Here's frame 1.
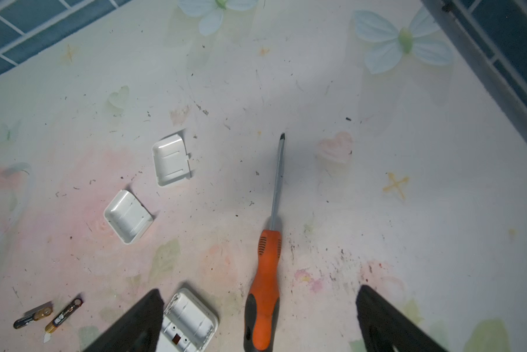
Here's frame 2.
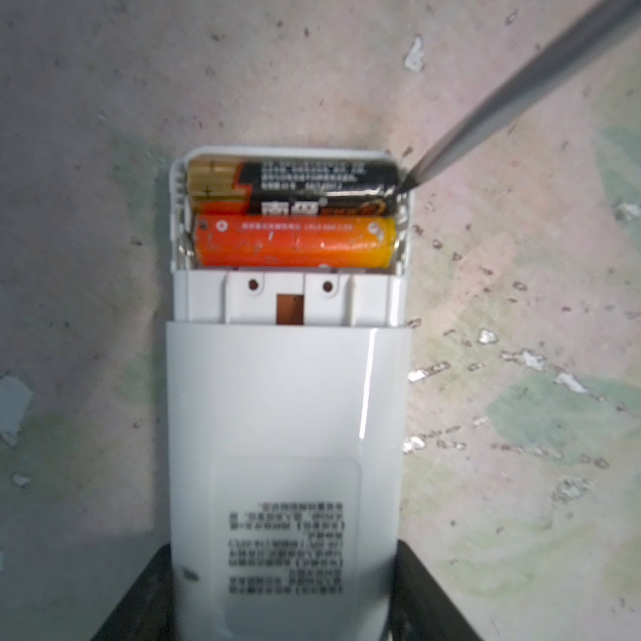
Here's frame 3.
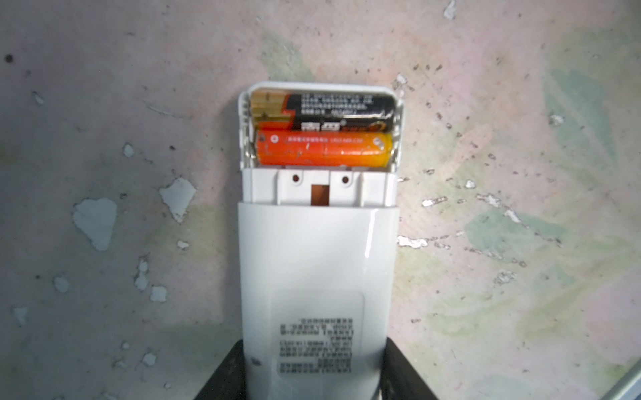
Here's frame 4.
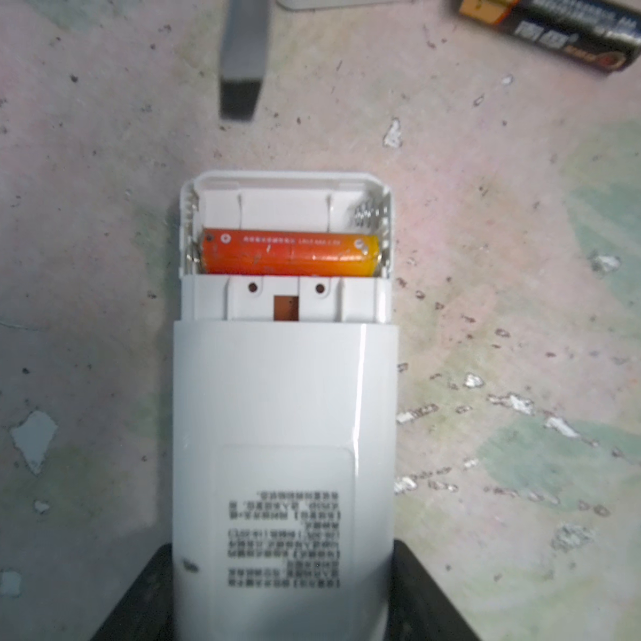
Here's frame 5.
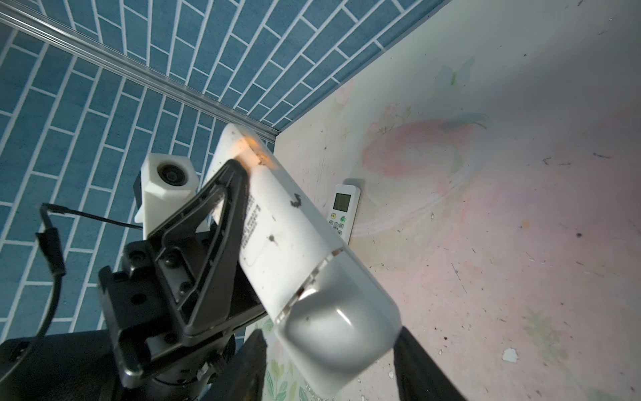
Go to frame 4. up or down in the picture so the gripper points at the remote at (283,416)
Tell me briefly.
It's up.
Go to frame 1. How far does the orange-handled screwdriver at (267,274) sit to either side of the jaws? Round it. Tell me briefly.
Approximately 1 cm right.
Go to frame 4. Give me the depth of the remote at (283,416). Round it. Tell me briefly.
About 8 cm from the camera.
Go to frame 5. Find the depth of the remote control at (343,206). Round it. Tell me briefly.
The camera is 37 cm from the remote control at (343,206).
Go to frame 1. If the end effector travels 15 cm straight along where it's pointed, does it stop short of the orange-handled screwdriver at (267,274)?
no
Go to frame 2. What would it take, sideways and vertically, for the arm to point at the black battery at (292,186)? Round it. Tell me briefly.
Adjust 0 cm right and 8 cm up.
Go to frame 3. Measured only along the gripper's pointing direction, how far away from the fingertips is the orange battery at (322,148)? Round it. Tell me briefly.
I'd say 1 cm.
